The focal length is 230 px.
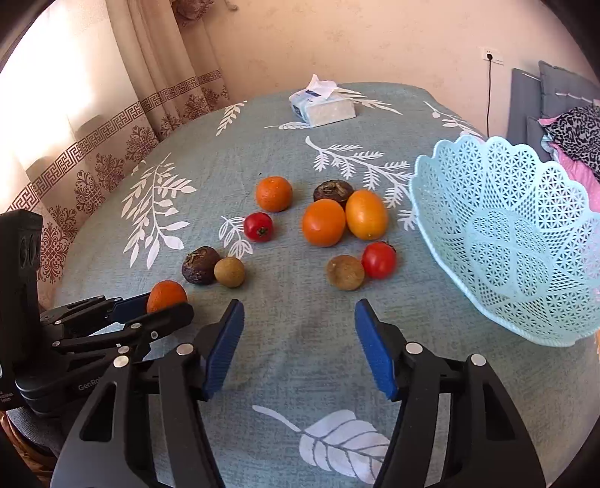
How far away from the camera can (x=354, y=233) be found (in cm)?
18.8

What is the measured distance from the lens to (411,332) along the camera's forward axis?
13.1 centimetres

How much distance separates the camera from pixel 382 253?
0.16 metres

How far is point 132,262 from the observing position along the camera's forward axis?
24.5 centimetres

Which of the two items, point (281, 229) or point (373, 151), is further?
point (373, 151)

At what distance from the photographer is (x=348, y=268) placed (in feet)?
0.51

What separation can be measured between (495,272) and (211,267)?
0.804 ft

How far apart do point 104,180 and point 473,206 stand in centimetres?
78.5

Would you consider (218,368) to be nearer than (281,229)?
Yes

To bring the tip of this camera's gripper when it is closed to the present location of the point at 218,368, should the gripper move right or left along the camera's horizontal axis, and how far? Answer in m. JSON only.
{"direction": "left", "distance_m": 0.031}

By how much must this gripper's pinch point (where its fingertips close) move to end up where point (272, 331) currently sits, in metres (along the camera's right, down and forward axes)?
(-0.018, 0.023, 0.026)

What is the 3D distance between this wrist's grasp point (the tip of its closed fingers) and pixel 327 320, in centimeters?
3.4

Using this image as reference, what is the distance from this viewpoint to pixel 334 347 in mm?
138

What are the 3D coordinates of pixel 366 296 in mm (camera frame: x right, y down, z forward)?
(50, 36, 159)

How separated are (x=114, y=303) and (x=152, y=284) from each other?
71mm

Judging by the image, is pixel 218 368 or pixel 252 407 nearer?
pixel 218 368

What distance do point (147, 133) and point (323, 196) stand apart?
671mm

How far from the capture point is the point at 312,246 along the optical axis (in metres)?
0.20

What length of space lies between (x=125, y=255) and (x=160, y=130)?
0.57 m

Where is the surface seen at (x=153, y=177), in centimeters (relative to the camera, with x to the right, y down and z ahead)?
(-30.3, -14.6, 40.4)

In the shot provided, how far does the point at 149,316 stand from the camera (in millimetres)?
124

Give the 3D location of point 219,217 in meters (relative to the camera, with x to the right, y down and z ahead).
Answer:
(-0.092, -0.035, 0.262)

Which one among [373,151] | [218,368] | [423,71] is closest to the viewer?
[218,368]

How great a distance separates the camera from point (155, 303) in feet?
0.48

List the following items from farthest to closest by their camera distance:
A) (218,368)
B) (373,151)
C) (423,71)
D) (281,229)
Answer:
(423,71) > (373,151) > (281,229) > (218,368)

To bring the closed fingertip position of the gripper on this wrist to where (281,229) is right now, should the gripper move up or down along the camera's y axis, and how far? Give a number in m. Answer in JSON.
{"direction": "up", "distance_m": 0.053}

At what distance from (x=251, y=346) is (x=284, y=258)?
8.0cm
